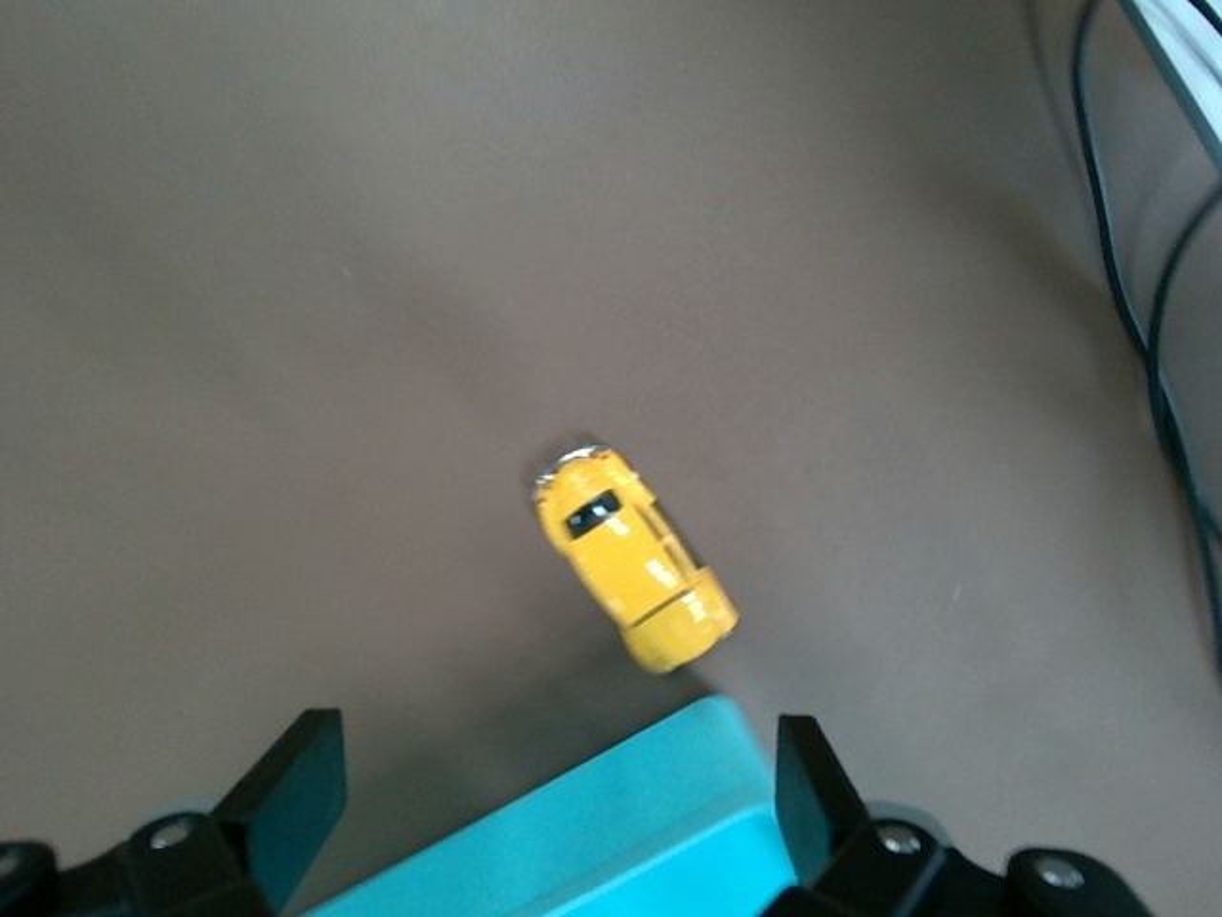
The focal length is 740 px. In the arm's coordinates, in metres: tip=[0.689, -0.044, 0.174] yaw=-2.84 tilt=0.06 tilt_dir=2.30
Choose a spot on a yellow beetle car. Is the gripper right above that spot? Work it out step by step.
Yellow beetle car: pixel (631, 554)
Where the gripper would land: (576, 543)
Error right in the image ~ 0.022 m
Error up in the image ~ -0.004 m
Image right, in the arm's axes = (cos(yaw), sin(yaw)) = (cos(-2.84), sin(-2.84)) = (-0.955, -0.297)
Image up, in the arm's axes = (-sin(yaw), cos(yaw)) = (0.297, -0.955)
Move = error right * image right + error up * image up = 0.022 * (-0.955, -0.297) + (-0.004) * (0.297, -0.955) = (-0.022, -0.003) m
Goal = tip + move = (0.689, -0.044) + (-0.022, -0.003) = (0.667, -0.047) m
Length of the move = sqrt((-0.022)**2 + (-0.003)**2) = 0.022 m
Lined up (within 0.02 m)? 0.022 >= 0.02, so no
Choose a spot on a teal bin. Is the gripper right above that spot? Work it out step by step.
Teal bin: pixel (611, 831)
Where the gripper would land: (576, 543)
Error right in the image ~ 0.012 m
Error up in the image ~ -0.101 m
Image right, in the arm's axes = (cos(yaw), sin(yaw)) = (cos(-2.84), sin(-2.84)) = (-0.955, -0.297)
Image up, in the arm's axes = (-sin(yaw), cos(yaw)) = (0.297, -0.955)
Move = error right * image right + error up * image up = 0.012 * (-0.955, -0.297) + (-0.101) * (0.297, -0.955) = (-0.041, 0.093) m
Goal = tip + move = (0.689, -0.044) + (-0.041, 0.093) = (0.648, 0.049) m
Length of the move = sqrt((-0.041)**2 + 0.093**2) = 0.102 m
Lined up (within 0.02 m)? 0.102 >= 0.02, so no
